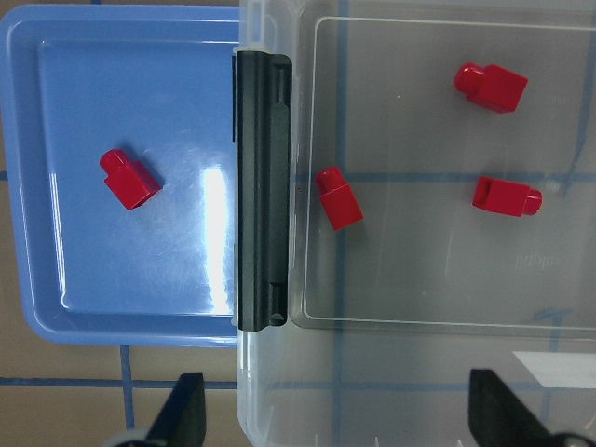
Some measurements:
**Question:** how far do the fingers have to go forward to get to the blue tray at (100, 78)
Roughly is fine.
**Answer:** ~285 mm

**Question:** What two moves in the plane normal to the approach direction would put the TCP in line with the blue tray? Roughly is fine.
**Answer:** 213 mm to the left, then 171 mm up

